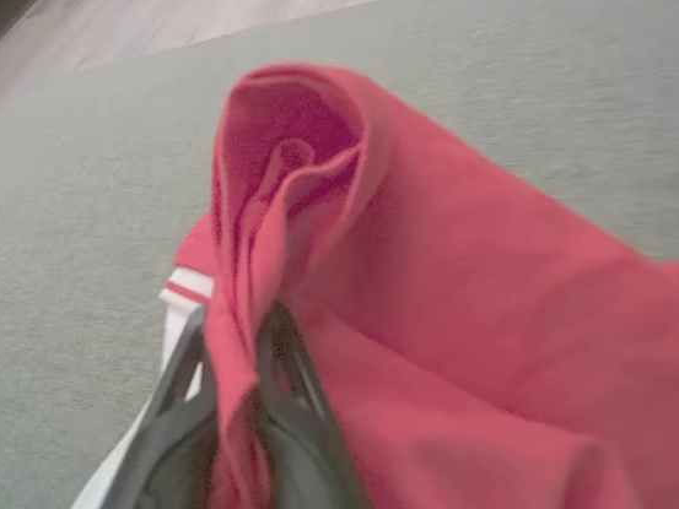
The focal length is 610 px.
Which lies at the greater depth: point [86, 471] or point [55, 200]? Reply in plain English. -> Point [55, 200], by depth.
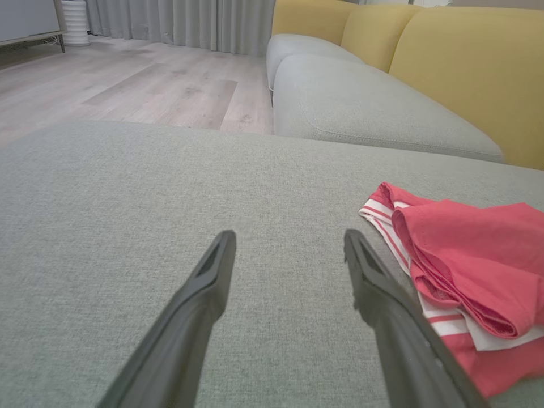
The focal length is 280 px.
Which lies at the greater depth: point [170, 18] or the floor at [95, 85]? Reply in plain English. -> Point [170, 18], by depth.
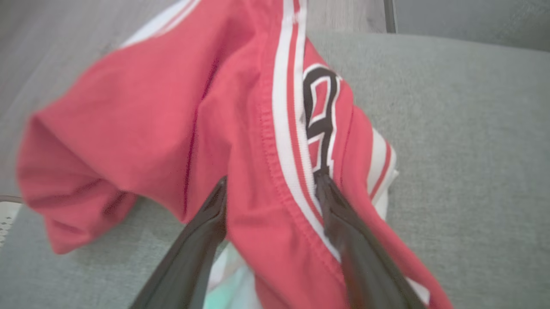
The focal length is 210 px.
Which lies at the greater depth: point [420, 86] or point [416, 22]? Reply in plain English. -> Point [416, 22], by depth.
